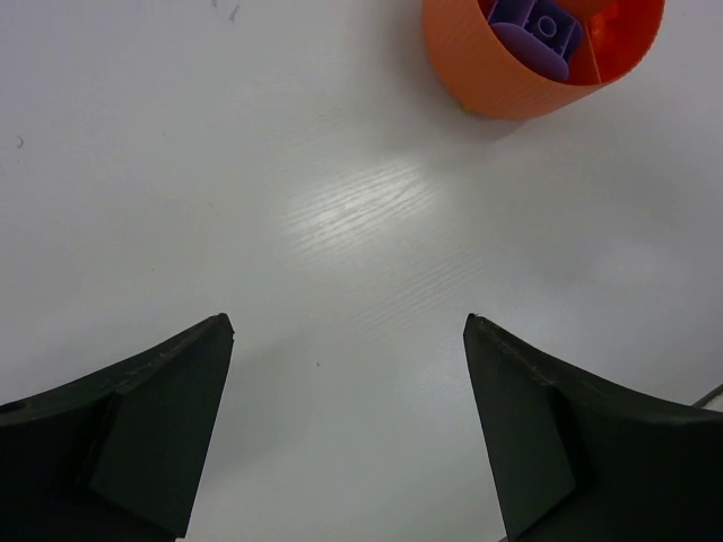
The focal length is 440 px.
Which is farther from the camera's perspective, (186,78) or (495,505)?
(495,505)

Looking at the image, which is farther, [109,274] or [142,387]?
[109,274]

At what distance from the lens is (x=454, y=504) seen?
1.174 ft

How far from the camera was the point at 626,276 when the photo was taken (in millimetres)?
401

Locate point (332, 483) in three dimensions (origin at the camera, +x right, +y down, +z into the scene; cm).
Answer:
(-2.5, 16.0, 33.2)

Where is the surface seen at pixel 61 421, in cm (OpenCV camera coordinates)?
(-4.7, 2.3, 6.8)

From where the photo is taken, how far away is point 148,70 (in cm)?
29.9

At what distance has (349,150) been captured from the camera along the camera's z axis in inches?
13.17

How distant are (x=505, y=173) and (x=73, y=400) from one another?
0.35m

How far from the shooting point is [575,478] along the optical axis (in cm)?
7.2

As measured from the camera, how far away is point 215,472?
1.020 feet

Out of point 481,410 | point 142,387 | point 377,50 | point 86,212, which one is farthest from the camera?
point 377,50

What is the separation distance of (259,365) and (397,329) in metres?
0.11

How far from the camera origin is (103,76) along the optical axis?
292 millimetres

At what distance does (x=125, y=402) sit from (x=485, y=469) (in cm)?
34.4

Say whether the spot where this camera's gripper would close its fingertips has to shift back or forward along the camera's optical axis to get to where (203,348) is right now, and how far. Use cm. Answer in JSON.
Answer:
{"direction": "back", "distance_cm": 2.4}

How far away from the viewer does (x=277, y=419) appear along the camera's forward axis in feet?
1.05

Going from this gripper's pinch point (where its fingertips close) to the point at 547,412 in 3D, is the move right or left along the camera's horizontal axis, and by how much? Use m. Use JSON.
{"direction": "right", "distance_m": 0.041}

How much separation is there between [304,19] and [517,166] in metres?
0.20

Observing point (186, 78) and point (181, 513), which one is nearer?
point (181, 513)

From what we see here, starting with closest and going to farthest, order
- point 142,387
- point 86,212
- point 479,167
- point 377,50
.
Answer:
point 142,387 < point 86,212 < point 377,50 < point 479,167

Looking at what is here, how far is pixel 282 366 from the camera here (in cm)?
32.3

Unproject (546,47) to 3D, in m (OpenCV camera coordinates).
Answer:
(0.107, -0.132, 0.260)

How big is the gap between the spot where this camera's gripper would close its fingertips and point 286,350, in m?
0.18

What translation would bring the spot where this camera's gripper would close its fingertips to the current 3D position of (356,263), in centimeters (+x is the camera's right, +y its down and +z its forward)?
(0.0, -2.4, 18.7)

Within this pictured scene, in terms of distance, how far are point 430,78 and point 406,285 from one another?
166 millimetres

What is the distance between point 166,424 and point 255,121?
0.26 m
